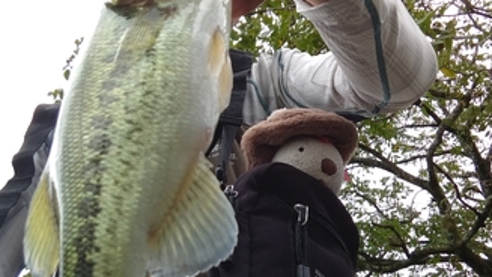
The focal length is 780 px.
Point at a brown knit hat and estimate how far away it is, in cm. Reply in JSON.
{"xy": [294, 128], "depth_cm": 64.7}
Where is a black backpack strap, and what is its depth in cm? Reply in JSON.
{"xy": [12, 187], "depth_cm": 67.7}
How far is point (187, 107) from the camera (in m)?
0.403
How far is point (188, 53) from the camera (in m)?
0.421
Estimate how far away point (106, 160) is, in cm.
39.3
